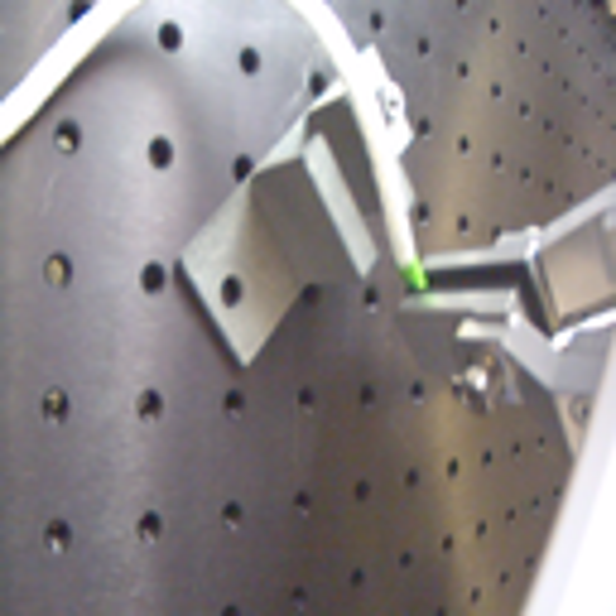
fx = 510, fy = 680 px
[request] How long would a straight line from pixel [103, 151] to the fixture at [286, 228] be?
A) 3 centimeters
B) 12 centimeters
C) 5 centimeters
D) 8 centimeters
[reply] C
[request] I'd like the distance from the camera to pixel [103, 151].
A) 12 centimeters
B) 20 centimeters
C) 4 centimeters
D) 7 centimeters
[reply] A
[request] Along the viewing direction, how far away is pixel [98, 281]?
A) 6 centimeters
B) 23 centimeters
C) 12 centimeters
[reply] C
[request] How far is the fixture at [286, 228] from where the picture was taken?
A) 14 centimeters
B) 25 centimeters
[reply] A
[request] Tell me how far into the scene pixel [89, 440] sits, measured from the camera.
A) 12 centimeters
B) 6 centimeters
C) 22 centimeters
[reply] A
[request] Pixel [353, 397] or pixel [565, 84]: which one is farther away from the camera?
A) pixel [353, 397]
B) pixel [565, 84]
[reply] B
[request] So how far away from us is pixel [599, 64] in this picture?
A) 15 centimeters
B) 29 centimeters
C) 56 centimeters
[reply] B
